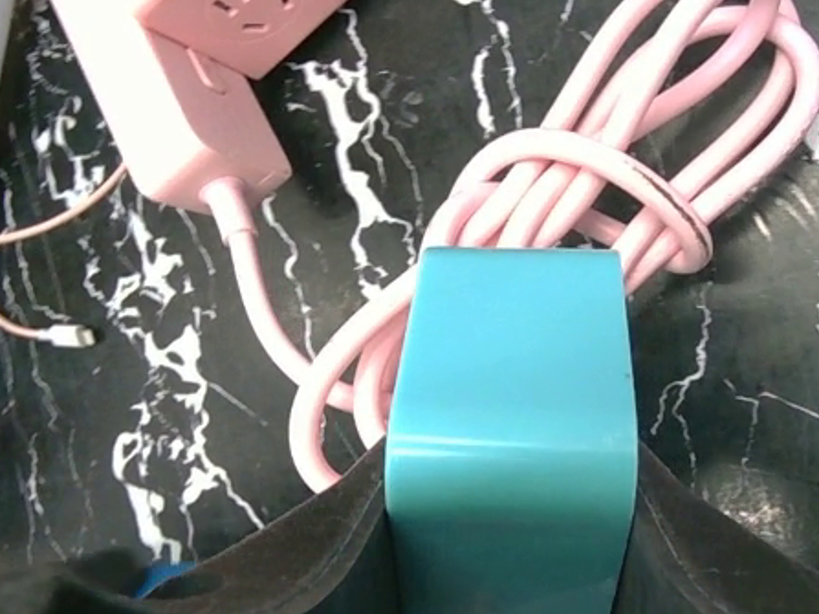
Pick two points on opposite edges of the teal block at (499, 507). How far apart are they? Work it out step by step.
True size ≈ 3.1 cm
Opposite edges: (387, 507), (633, 507)
Apparent size = 633 - 387 = 246 px
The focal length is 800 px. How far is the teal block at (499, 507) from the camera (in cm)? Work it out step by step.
Depth = focal length · true size / apparent size = 800 · 3.1 / 246 = 10.1 cm
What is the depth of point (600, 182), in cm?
18.5
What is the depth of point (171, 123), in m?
0.225
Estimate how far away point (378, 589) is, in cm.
9.5
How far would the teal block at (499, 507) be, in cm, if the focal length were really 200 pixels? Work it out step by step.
Depth = focal length · true size / apparent size = 200 · 3.1 / 246 = 2.5 cm
